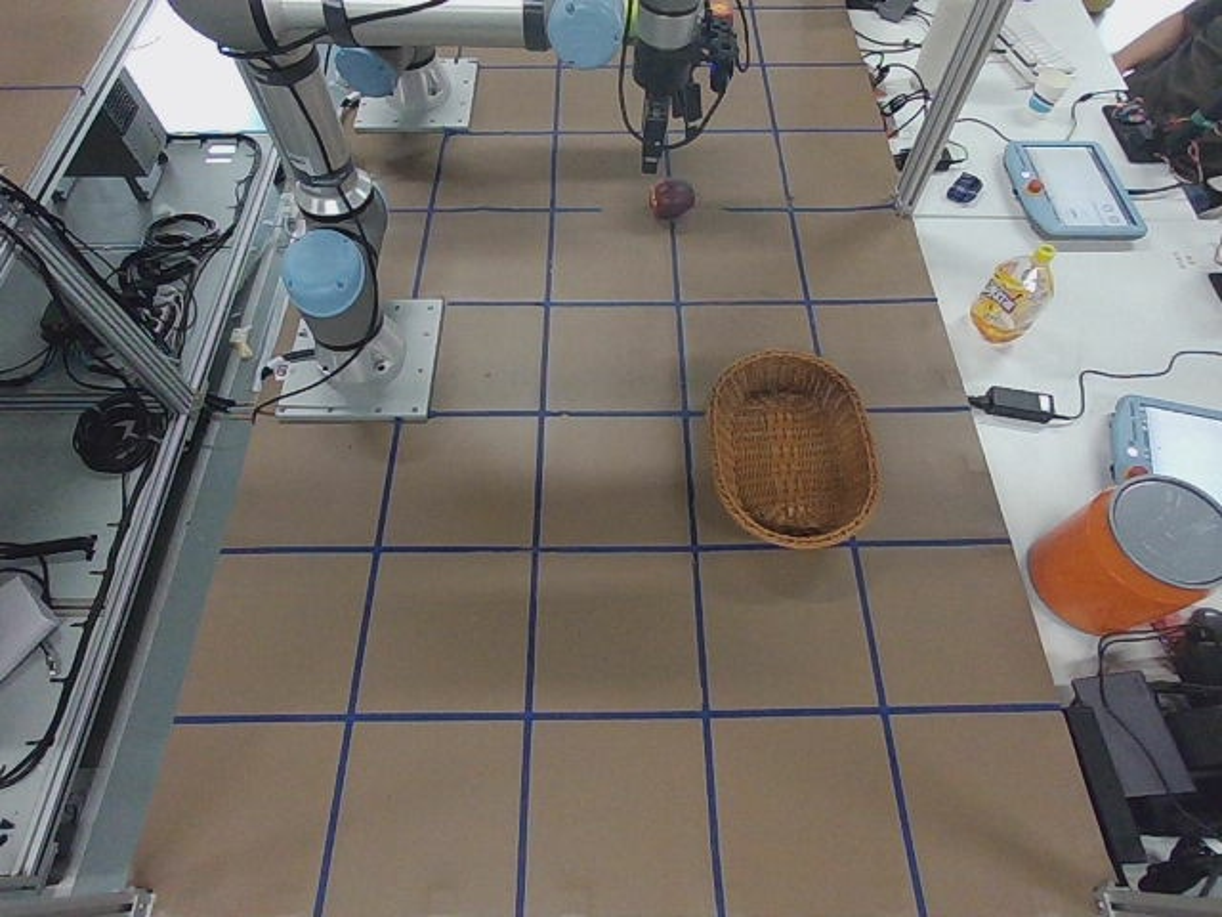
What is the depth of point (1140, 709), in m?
0.934
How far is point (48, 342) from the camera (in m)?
2.057
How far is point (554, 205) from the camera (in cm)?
143.3
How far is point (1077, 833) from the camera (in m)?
0.869
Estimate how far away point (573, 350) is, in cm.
124.8
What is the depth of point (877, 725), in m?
0.938
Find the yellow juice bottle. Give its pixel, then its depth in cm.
(1009, 302), 126.9 cm
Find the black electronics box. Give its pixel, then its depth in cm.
(1127, 746), 91.8 cm
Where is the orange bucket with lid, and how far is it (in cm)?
(1133, 554), 92.0 cm
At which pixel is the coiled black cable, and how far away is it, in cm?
(121, 434), 199.7 cm
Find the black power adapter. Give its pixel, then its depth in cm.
(1037, 407), 125.5 cm
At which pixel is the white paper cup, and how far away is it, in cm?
(1049, 85), 163.3 cm
